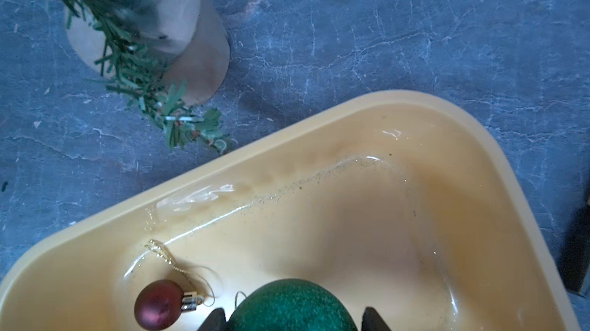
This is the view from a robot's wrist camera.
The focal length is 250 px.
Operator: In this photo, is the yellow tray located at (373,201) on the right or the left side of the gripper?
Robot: right
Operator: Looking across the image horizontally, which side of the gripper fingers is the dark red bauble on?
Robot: left
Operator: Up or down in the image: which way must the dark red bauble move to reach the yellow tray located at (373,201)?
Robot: up
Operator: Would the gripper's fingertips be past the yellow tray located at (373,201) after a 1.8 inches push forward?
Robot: No
